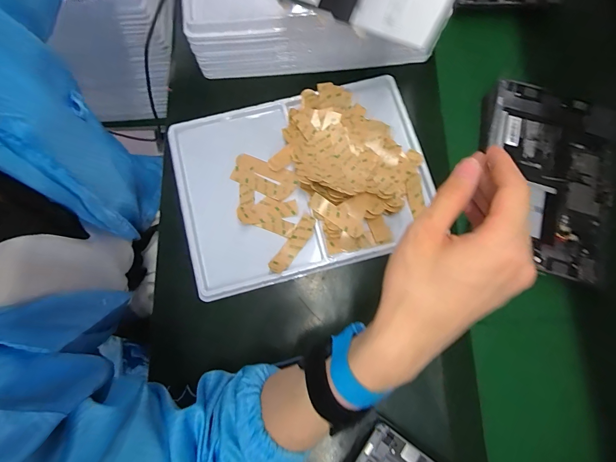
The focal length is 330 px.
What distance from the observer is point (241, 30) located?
0.409 m

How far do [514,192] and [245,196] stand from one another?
1.044 ft

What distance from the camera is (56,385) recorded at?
0.730ft

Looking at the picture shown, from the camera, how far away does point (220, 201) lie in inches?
17.93

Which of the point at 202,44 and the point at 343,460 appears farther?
the point at 202,44

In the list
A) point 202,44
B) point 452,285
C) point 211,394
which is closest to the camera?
point 452,285

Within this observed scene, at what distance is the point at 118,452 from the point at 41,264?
147 mm

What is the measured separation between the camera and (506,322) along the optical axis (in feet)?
1.380

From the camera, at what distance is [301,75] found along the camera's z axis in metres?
0.498

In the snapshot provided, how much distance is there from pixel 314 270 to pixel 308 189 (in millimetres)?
102

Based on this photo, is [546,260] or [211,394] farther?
[546,260]

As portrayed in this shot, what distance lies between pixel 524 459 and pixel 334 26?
0.561m

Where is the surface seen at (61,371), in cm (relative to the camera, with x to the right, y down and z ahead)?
(-16.8, 9.6, 22.7)

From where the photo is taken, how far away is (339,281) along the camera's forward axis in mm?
428

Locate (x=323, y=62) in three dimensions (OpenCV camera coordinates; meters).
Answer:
(0.023, -0.240, 0.475)

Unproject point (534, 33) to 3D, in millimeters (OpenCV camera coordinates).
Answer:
(343, -300, 504)

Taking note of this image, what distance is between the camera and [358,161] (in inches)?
17.19

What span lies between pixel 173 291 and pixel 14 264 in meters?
0.241

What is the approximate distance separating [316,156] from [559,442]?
453 mm

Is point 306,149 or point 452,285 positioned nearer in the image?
point 452,285

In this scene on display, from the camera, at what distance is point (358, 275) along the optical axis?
42.8 cm

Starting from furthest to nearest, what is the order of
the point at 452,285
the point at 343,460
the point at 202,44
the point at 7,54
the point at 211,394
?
1. the point at 202,44
2. the point at 343,460
3. the point at 211,394
4. the point at 7,54
5. the point at 452,285

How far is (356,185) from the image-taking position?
0.424 m
